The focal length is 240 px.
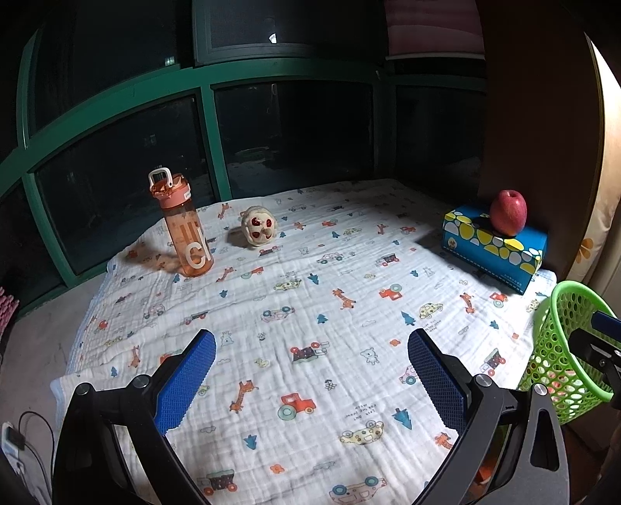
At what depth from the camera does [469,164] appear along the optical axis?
1.885ft

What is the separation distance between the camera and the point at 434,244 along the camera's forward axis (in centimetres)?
49.1

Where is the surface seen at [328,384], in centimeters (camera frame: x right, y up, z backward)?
(2.4, -14.8, -26.8)

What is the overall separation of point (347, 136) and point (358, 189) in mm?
200

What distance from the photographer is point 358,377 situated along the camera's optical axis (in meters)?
0.27

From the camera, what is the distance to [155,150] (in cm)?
49.7

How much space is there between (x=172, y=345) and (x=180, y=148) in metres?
0.51

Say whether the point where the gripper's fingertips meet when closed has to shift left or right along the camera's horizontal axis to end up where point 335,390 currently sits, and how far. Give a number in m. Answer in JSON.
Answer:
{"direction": "right", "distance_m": 0.032}

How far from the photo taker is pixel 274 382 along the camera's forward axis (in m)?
0.28

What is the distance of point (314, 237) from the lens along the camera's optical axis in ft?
1.84

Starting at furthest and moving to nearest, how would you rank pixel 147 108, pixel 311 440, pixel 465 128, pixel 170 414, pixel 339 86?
pixel 339 86 > pixel 465 128 > pixel 147 108 > pixel 311 440 > pixel 170 414

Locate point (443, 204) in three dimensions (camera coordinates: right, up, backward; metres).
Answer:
(0.432, 0.192, -0.670)

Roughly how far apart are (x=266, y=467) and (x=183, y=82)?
0.77 meters

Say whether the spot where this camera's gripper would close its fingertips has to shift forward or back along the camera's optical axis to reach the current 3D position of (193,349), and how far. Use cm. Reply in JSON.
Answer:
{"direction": "back", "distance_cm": 4.1}

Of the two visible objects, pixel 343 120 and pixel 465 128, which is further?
pixel 343 120

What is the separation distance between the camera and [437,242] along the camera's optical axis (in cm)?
49.9

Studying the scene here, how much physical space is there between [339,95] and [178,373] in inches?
33.77

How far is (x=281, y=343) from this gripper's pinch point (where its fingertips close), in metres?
0.21

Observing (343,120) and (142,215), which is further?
(343,120)

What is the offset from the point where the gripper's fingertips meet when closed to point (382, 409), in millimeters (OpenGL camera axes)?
(85, -132, -100)

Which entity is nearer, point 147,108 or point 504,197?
point 504,197

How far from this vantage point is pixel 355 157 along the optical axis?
0.82m

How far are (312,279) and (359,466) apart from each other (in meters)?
0.32

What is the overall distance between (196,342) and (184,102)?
65.8cm

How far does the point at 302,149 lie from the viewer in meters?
0.71

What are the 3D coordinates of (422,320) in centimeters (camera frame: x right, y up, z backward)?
(17.2, -8.6, -33.1)

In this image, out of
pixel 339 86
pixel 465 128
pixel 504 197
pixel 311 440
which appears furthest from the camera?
pixel 339 86
